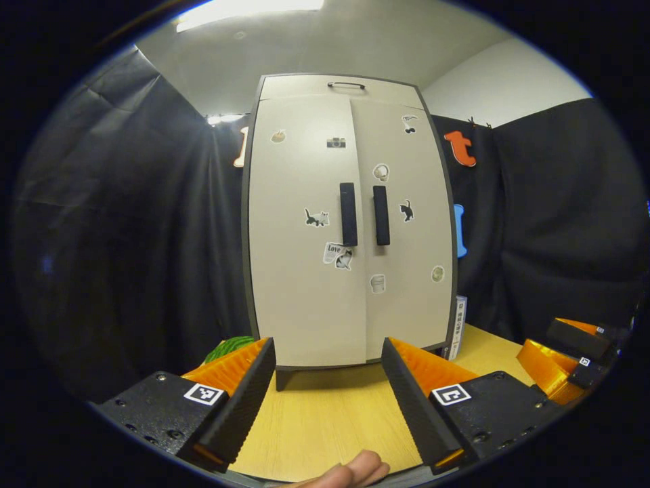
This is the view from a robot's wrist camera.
Query: What distance is there between the surface at (314,83) and the white shoe cabinet @ (310,291), in cm?
Result: about 61.7 cm
Query: I'm checking: the surface at (488,213) further than 170 cm from the camera?
Result: no
Query: Looking at this photo, what's the depth of the white shoe cabinet @ (310,291), in cm?
Result: about 41.5 cm
Query: How far are the surface at (449,249) and the surface at (258,314) from each other, in cm?
Result: about 46.3 cm
Query: Give the 3D distance separating the surface at (329,118) and the surface at (488,213). (Unit: cm)
Result: about 108.3 cm
Query: Depth-wise, the surface at (258,314) or the surface at (446,255): which comes first?
Result: the surface at (258,314)
